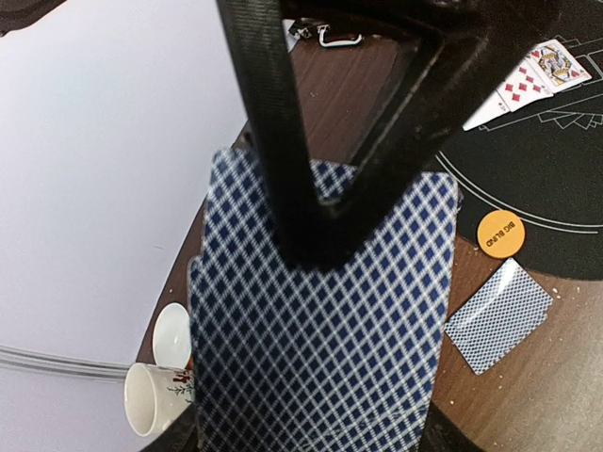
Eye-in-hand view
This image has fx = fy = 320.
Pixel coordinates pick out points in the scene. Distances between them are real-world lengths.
- the spot at <63, 200>–the spot at <201, 134> distance: 0.282 m
- camera distance the spot at <480, 304> minus the spot at <268, 275>: 0.201 m
- distance from camera to the spot at <201, 134>: 0.559 m
- the spot at <293, 340> depth: 0.065 m
- the spot at <63, 200> depth from viewpoint: 0.418 m
- the spot at <149, 228> depth: 0.552 m
- the spot at <149, 228> ↔ the spot at <293, 340> distance: 0.576 m
- lens-to-spot at <73, 11> distance: 0.309 m
